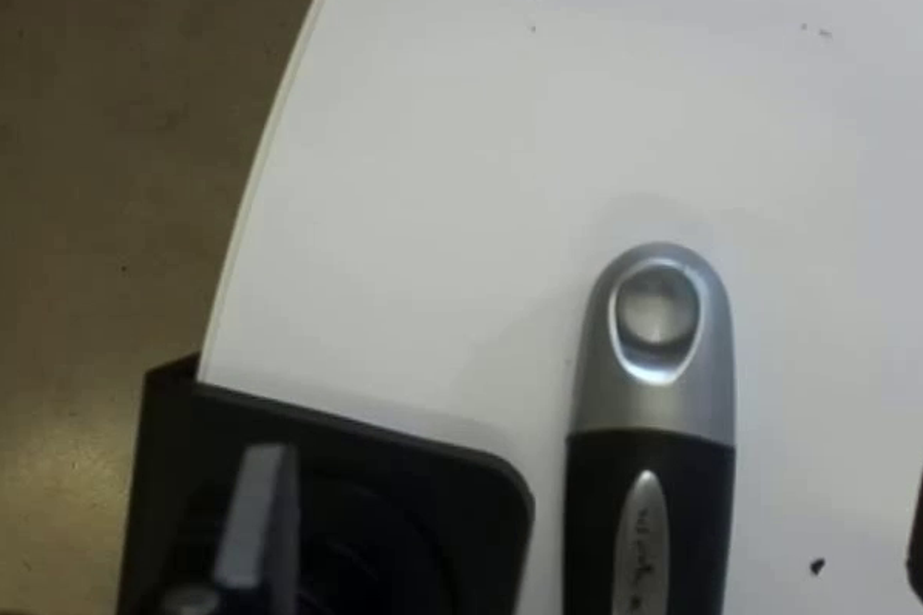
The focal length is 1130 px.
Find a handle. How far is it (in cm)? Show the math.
Pixel: (652, 478)
Edge pixels: (565, 577), (722, 585)
Span in pixels = sqrt((722 - 565)^2 + (585 - 577)^2) = 157 px
Real span ≈ 2.7 cm
Depth = focal length * real span / span in pixels = 1130 * 2.7 / 157 = 19.4 cm
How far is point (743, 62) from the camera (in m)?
0.20
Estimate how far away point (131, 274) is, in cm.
106.6
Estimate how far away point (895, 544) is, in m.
0.20
